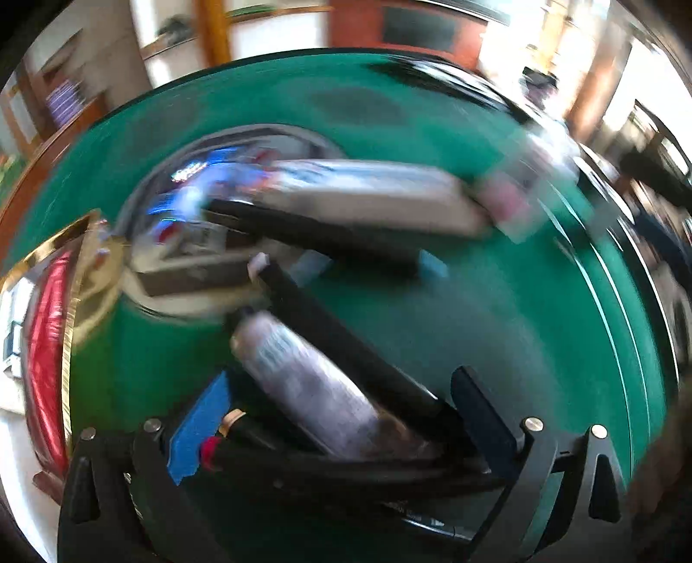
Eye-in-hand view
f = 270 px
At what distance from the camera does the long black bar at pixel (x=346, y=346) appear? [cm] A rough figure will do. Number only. 11
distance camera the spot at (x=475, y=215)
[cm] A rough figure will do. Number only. 14
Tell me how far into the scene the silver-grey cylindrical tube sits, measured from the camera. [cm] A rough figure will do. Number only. 10
